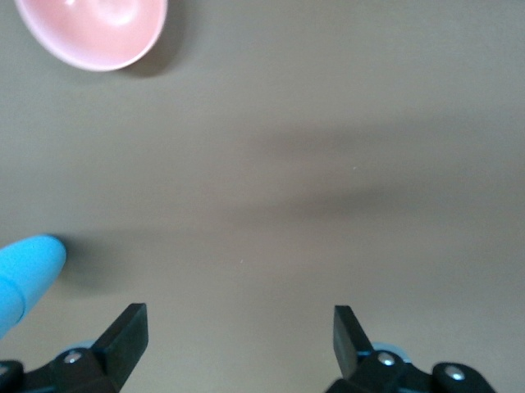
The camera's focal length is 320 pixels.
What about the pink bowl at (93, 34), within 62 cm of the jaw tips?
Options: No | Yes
Yes
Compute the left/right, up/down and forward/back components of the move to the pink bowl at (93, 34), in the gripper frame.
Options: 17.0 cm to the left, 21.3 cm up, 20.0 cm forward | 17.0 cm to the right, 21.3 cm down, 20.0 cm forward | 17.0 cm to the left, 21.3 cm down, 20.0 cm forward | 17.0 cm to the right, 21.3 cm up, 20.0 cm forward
17.0 cm to the left, 21.3 cm up, 20.0 cm forward
